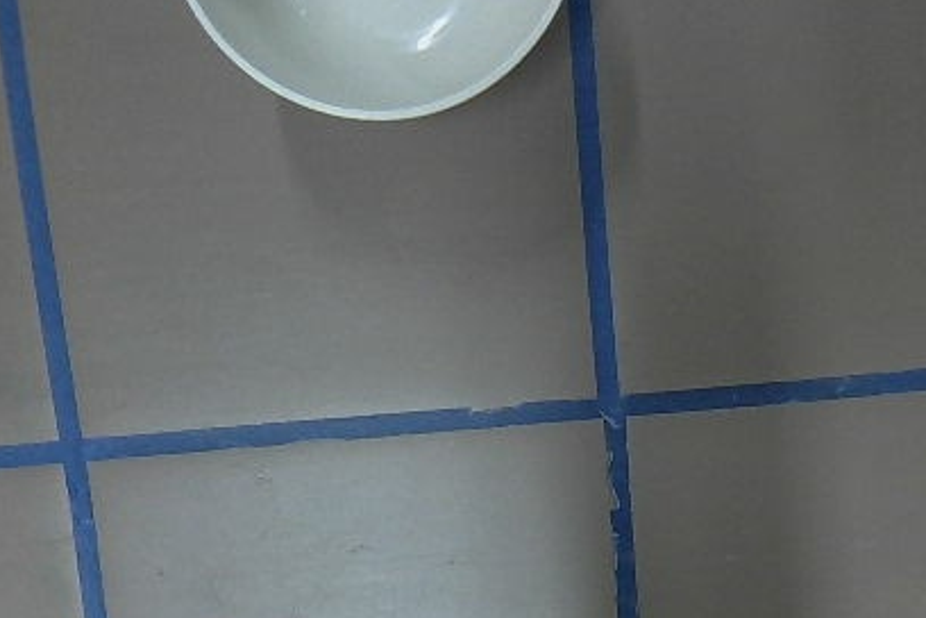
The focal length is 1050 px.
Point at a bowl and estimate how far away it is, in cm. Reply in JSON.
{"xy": [364, 17], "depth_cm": 44.5}
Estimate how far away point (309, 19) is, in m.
0.442
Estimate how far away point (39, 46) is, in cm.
44.4
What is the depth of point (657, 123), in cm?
45.8
